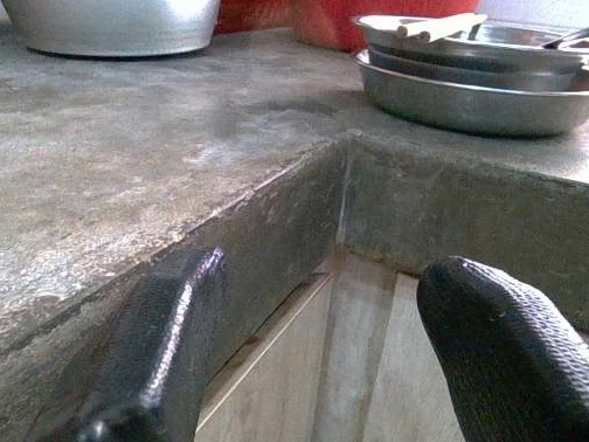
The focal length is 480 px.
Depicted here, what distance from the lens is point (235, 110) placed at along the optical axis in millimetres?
294

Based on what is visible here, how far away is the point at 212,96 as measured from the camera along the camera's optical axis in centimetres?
32.5

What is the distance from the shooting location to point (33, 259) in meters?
0.132

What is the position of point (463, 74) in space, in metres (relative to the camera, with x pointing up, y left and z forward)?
(0.081, -0.093, 0.263)

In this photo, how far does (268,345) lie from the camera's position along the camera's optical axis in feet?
0.827

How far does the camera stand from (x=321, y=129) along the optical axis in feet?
0.885

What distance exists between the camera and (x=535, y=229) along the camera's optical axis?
0.238 m

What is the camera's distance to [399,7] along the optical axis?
510mm

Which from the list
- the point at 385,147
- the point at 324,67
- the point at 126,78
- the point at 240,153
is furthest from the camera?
the point at 324,67

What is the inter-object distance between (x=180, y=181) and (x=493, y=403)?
146 millimetres

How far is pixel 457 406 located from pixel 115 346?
0.060m

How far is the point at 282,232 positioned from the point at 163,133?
0.082m

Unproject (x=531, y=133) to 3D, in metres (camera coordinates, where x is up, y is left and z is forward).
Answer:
(0.050, -0.137, 0.275)

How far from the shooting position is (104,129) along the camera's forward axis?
9.50 inches

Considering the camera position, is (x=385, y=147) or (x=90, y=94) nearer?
(x=385, y=147)

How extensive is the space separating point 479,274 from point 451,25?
0.757 ft

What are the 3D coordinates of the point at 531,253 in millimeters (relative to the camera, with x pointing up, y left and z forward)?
(-17, -121, 244)

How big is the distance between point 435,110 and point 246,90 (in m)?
0.141

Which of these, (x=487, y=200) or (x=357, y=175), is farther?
(x=357, y=175)

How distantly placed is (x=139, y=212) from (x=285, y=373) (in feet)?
0.544

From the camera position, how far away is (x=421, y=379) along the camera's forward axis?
0.346 metres

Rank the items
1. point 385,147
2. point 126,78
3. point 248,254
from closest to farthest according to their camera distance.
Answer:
point 248,254 → point 385,147 → point 126,78

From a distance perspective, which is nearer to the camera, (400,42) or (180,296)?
(180,296)
